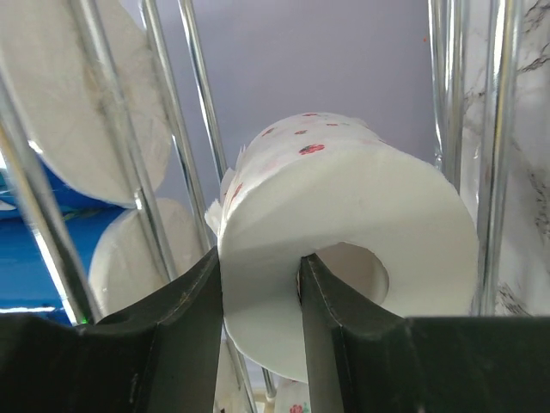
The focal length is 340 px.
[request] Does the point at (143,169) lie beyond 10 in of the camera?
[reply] no
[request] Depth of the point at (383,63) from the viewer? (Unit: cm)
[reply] 28.2 cm
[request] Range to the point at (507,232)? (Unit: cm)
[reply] 18.3 cm
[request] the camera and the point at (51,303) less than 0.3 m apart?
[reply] yes
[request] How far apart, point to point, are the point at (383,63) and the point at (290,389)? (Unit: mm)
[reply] 266 mm
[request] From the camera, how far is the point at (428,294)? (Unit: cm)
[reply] 13.0 cm
